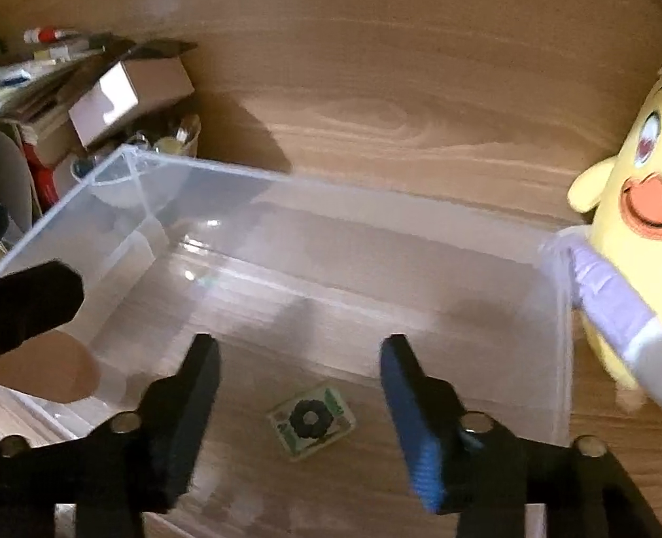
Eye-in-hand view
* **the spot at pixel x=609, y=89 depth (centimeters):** 19.6
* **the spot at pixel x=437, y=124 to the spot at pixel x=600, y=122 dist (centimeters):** 11.8
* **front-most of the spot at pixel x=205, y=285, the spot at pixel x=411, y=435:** spot at pixel x=411, y=435
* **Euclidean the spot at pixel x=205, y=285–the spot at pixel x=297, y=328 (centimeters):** 6.9
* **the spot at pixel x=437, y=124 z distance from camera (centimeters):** 26.0
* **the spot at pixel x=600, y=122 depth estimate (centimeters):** 21.5
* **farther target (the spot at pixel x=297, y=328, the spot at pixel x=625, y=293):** spot at pixel x=297, y=328
